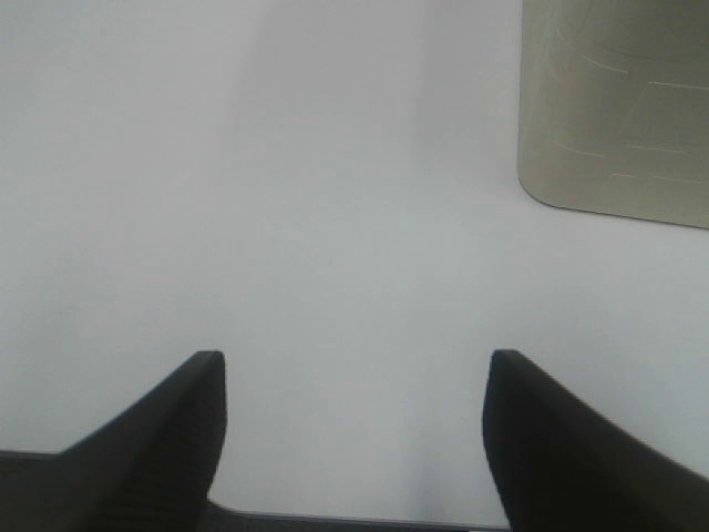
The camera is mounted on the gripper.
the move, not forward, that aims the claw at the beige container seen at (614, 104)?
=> Right 15.5cm and up 3.4cm.
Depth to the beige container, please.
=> 32.4cm.
